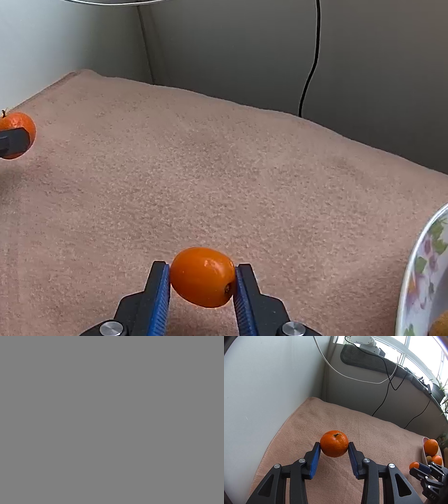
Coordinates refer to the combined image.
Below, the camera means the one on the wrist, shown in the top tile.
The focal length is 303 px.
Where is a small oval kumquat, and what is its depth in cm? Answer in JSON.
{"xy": [202, 277], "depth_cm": 11.2}
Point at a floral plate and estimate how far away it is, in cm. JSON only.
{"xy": [423, 259], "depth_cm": 10.8}
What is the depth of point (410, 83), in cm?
25.4
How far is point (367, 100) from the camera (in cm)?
30.1
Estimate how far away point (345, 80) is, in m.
0.30
